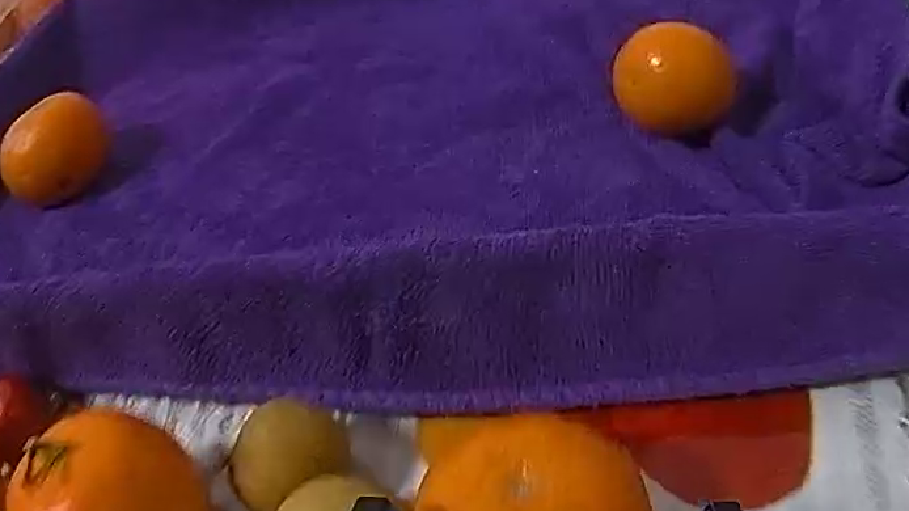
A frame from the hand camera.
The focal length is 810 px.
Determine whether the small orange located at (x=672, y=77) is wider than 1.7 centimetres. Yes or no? yes
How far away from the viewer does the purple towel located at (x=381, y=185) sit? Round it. approximately 22 centimetres
